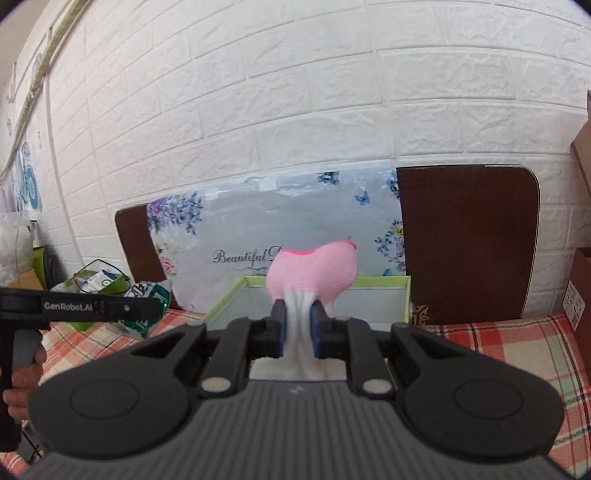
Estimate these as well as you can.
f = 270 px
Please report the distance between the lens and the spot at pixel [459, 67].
26.5 centimetres.
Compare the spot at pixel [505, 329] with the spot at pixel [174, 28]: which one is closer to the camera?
The spot at pixel [505, 329].
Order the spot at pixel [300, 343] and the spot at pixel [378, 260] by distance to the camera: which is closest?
The spot at pixel [300, 343].
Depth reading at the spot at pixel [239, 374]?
6.2 centimetres.
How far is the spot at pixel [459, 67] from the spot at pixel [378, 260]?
30.2 centimetres.
